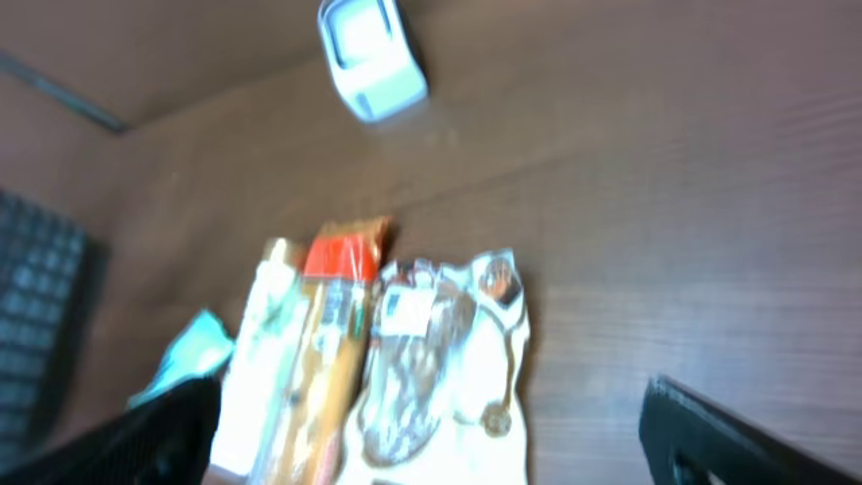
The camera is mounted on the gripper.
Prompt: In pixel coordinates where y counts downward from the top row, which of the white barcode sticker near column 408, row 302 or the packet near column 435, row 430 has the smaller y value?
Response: the white barcode sticker

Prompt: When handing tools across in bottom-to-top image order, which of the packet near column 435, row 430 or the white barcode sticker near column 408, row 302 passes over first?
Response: the packet

